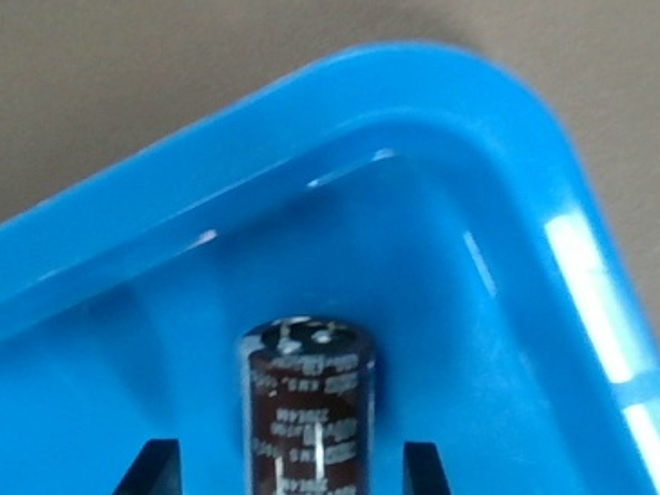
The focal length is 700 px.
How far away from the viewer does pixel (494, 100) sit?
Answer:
13.1 centimeters
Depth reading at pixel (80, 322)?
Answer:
17.6 centimeters
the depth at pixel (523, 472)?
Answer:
17.9 centimeters
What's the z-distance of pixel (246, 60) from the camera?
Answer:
16.2 centimeters
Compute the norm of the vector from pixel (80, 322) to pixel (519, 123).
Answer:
11.6 centimeters
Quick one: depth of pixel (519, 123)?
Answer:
13.1 centimeters
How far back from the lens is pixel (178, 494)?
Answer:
15.8 centimeters
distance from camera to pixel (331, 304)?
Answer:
17.1 centimeters
